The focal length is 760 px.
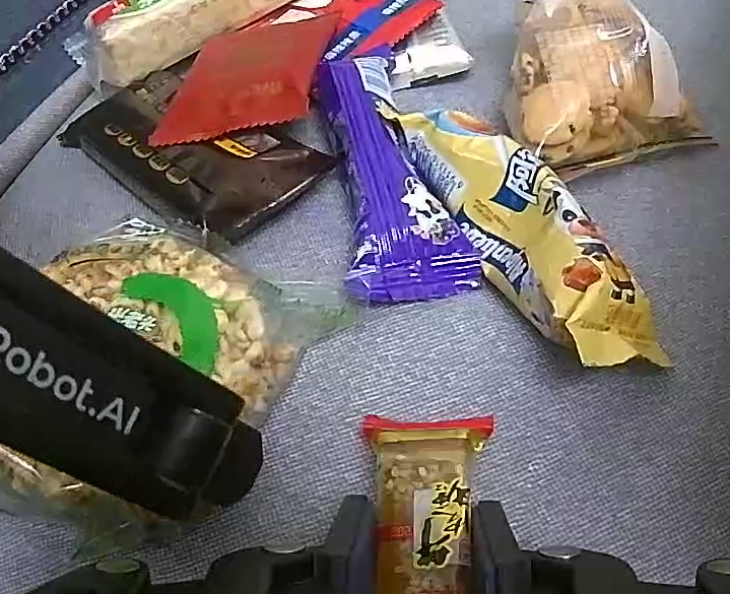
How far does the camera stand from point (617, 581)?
85mm

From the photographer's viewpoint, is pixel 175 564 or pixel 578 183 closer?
pixel 175 564

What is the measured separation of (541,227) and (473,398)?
49 mm

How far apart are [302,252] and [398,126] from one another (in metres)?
0.050

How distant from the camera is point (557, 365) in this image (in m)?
0.197

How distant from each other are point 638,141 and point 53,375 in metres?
0.196

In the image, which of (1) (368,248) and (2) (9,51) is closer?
(1) (368,248)

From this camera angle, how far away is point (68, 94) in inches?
12.06

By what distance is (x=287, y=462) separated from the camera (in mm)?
186

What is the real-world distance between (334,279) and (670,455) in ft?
0.350

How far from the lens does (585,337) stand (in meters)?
0.175

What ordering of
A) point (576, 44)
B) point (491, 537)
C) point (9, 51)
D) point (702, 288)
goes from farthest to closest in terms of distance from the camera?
point (9, 51) → point (576, 44) → point (702, 288) → point (491, 537)

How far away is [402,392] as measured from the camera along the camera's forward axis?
195mm

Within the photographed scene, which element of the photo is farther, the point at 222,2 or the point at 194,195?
the point at 222,2

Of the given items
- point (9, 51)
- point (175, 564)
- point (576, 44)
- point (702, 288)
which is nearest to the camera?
point (175, 564)

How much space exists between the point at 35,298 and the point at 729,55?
28.9 centimetres

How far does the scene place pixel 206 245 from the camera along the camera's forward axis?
23.2 centimetres

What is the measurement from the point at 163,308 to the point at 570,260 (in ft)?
0.329

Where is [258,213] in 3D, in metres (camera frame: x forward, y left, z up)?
(0.230, 0.033, 0.026)

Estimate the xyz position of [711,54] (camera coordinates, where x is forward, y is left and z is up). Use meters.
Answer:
(0.286, -0.144, 0.105)

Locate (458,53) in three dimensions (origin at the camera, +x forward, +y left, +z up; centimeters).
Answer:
(28.7, -3.6, 9.6)

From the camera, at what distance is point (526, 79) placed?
238 mm

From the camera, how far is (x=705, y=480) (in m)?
0.172
